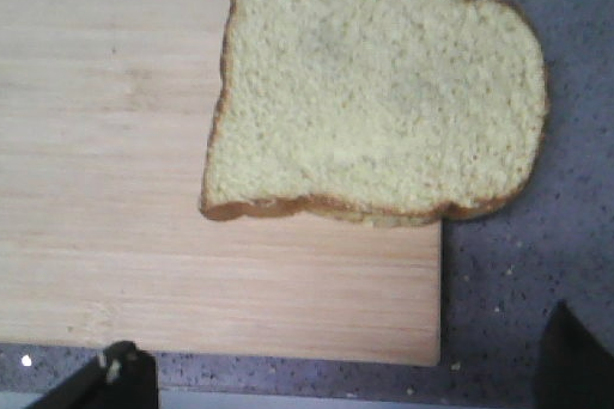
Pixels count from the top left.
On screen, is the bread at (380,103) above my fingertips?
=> yes
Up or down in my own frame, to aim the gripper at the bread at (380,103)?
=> up
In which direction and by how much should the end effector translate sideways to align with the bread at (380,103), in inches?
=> right by 0.7 in
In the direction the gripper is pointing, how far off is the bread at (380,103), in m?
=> about 0.154 m
